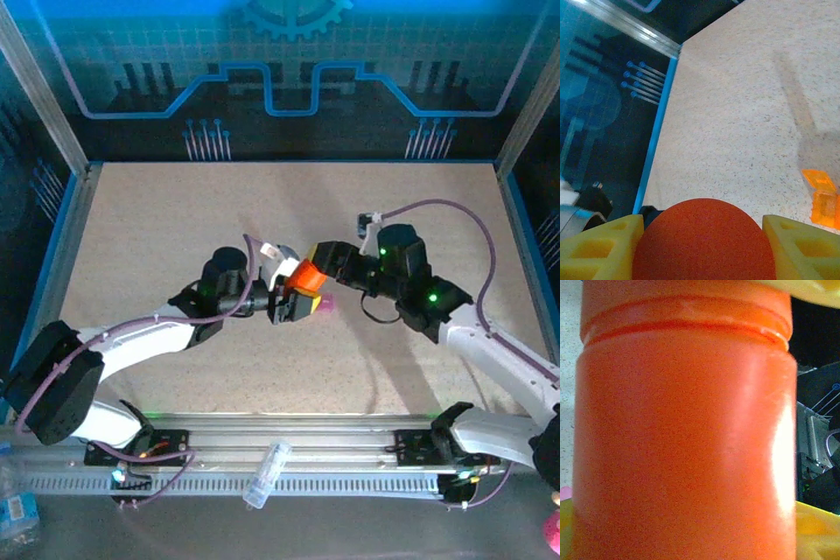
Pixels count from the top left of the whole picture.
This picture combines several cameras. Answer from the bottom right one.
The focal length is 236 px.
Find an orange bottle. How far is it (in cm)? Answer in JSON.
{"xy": [685, 439], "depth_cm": 4.5}
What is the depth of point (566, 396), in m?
0.34
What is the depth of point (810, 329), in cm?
9.7
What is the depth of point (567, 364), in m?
0.39
